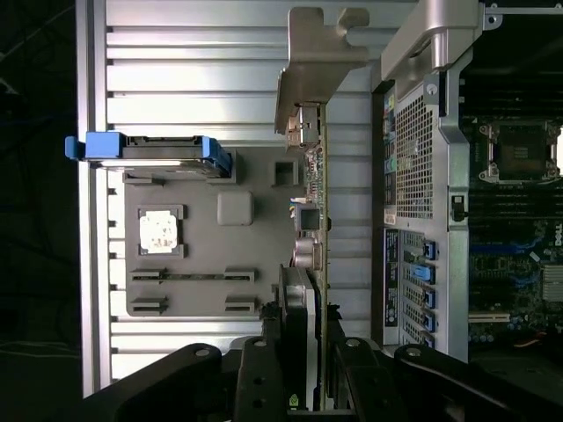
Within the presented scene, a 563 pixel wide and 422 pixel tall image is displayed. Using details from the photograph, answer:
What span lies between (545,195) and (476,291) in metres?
0.143

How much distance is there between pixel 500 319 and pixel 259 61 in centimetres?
42.6

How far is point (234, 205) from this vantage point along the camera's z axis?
0.285 metres

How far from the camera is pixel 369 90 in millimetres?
428

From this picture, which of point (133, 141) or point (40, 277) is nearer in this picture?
point (133, 141)

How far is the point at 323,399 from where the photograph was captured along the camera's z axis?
0.125 meters

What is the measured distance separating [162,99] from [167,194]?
0.118 m

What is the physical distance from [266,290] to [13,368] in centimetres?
139.9

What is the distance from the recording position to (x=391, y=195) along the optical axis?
1.282 ft

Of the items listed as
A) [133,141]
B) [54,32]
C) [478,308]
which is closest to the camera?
[133,141]

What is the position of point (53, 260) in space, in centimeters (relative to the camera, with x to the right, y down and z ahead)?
(-83.8, 16.7, 126.4)

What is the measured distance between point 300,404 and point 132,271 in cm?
33.4

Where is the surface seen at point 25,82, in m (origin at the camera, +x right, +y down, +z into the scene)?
(-0.939, -0.490, 1.258)

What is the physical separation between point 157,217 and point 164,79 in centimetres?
17.2

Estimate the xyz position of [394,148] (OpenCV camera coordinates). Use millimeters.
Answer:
(125, -74, 381)

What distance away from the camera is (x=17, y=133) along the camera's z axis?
1260 mm

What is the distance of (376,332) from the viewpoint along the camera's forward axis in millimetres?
421

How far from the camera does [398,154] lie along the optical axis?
37.2cm

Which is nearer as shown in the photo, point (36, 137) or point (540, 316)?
point (540, 316)

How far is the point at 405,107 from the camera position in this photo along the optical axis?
35.2 cm

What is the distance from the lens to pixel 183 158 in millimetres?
275

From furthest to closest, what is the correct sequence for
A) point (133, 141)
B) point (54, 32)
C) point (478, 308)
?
point (54, 32)
point (478, 308)
point (133, 141)

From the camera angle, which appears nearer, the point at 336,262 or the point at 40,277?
the point at 336,262
